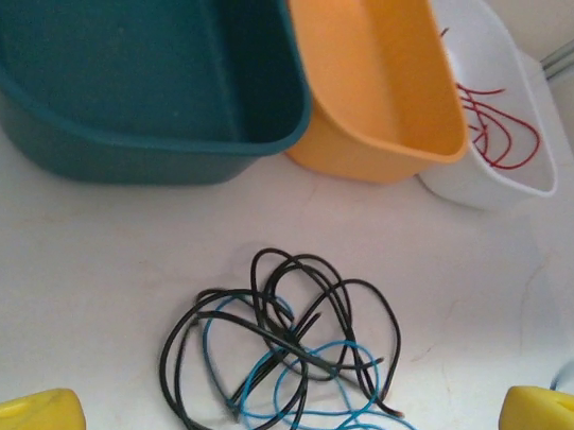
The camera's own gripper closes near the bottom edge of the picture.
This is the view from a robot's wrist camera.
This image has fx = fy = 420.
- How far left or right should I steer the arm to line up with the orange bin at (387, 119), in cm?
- I need to move sideways to line up with the orange bin at (387, 119), and the move is 9.3 centimeters to the right.
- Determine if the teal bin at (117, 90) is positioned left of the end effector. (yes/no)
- yes
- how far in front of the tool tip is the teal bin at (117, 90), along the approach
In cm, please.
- The teal bin at (117, 90) lies ahead of the gripper tips, along the gripper axis, by 19.6 centimeters.
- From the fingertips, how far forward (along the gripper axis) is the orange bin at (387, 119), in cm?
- The gripper's remaining advance to be level with the orange bin at (387, 119) is 33.6 centimeters.
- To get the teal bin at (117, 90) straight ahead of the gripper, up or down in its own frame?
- To aim directly at the teal bin at (117, 90), the end effector must shift, in its own frame, up.
